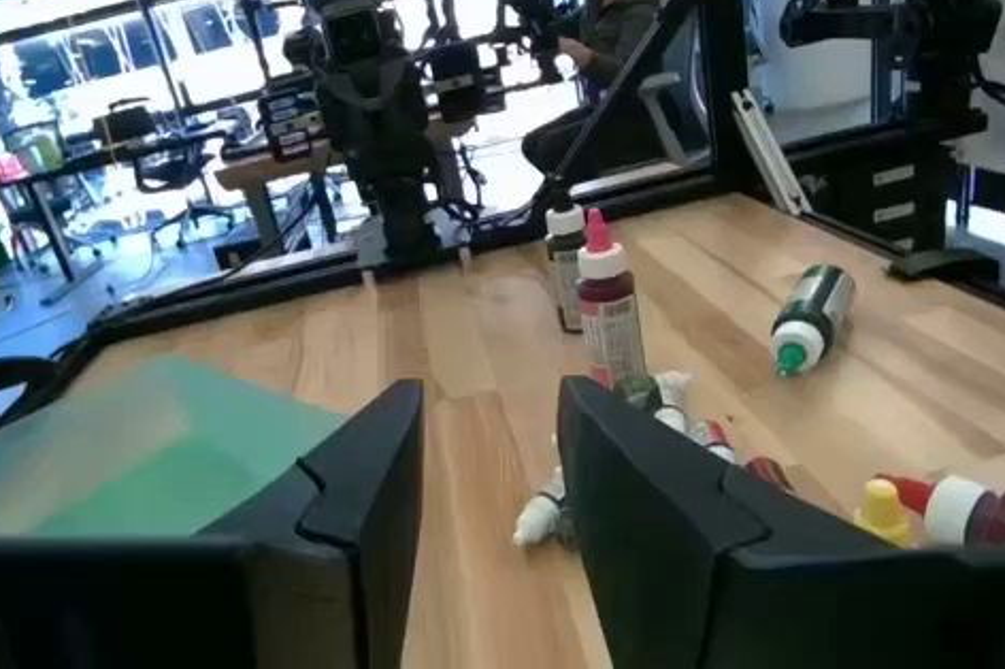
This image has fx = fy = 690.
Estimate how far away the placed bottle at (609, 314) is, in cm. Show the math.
True size ~ 10.7 cm
Opposite edges: (594, 209), (620, 382)
Size in pixels = sqrt((620 - 594)**2 + (382 - 209)**2) = 175 px
Depth = focal length * true size / size in pixels = 690 * 10.7 / 175 = 42.2 cm
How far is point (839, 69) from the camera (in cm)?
398.0
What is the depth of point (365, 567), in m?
0.062
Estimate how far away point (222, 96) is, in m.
4.293
